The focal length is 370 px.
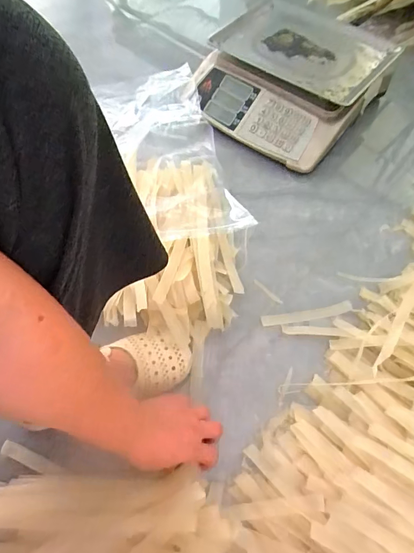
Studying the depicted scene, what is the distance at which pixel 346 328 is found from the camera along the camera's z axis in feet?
1.89

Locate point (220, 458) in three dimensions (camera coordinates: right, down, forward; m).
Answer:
(0.018, 0.245, 0.504)

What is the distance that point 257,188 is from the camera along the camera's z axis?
71.6 centimetres

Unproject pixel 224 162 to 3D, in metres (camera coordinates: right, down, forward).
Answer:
(0.035, -0.232, 0.762)

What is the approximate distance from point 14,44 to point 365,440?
0.53 metres

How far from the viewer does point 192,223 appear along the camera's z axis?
21.93 inches

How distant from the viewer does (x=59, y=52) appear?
239mm

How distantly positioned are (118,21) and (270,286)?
126.1 cm

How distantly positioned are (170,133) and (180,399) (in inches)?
21.16

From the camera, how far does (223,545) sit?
426 mm

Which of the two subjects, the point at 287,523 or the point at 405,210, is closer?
the point at 287,523

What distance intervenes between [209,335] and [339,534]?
11.44 inches

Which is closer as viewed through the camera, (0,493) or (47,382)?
(47,382)

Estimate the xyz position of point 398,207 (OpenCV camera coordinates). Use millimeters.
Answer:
(355, -128, 701)

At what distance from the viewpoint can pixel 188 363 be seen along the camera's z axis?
21.12 inches

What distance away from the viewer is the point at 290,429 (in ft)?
1.65

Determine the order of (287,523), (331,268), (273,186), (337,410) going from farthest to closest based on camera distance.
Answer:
(273,186)
(331,268)
(337,410)
(287,523)

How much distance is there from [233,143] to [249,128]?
0.146 feet

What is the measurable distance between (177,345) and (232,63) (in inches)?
24.05

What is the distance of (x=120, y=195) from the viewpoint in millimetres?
375

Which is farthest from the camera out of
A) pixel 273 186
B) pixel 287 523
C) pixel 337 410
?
pixel 273 186

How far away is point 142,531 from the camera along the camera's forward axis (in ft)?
1.39

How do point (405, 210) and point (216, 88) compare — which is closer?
point (405, 210)
